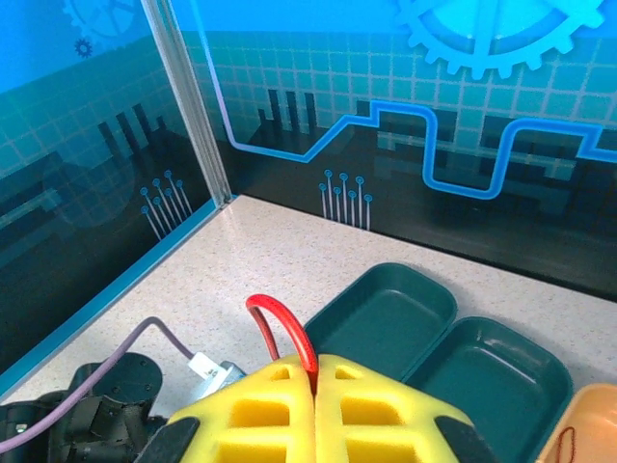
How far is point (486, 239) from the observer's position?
2.285 feet

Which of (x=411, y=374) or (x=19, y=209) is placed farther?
(x=19, y=209)

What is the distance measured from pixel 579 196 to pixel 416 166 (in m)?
0.254

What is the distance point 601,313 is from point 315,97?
61.5 centimetres

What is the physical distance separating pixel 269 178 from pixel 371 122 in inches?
12.80

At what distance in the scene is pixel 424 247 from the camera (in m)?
0.780

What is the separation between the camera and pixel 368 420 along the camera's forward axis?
0.072 meters

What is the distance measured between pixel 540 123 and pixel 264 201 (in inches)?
24.82

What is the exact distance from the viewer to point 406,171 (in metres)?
0.700

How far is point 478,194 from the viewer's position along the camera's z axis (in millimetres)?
652

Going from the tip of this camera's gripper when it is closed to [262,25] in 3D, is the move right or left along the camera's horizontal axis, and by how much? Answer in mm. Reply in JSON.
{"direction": "left", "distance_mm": 86}

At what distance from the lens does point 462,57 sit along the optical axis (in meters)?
0.537

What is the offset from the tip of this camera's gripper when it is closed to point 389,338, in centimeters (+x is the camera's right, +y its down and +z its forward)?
(13.2, 13.6, 53.5)

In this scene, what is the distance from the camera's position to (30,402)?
34.7 cm

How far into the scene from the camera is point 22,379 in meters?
0.660

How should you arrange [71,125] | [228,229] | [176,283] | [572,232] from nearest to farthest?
[572,232] → [71,125] → [176,283] → [228,229]

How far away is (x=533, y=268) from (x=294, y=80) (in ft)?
1.840

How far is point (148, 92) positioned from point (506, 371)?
0.839m

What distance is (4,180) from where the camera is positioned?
60.9 centimetres

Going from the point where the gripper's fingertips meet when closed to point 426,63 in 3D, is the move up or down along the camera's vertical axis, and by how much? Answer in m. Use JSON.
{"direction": "up", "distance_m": 0.295}

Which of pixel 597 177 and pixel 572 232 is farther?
pixel 572 232

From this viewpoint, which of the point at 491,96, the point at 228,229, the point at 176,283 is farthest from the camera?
the point at 228,229

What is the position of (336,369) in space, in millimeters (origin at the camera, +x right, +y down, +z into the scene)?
(6, 29, 82)

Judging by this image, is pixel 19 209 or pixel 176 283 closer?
pixel 19 209

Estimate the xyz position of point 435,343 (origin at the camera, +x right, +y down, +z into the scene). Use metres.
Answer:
(0.180, 0.156, 0.541)

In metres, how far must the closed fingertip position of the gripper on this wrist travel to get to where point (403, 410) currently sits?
0.031

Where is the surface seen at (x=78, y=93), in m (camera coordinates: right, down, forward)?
(-0.415, -0.255, 0.670)
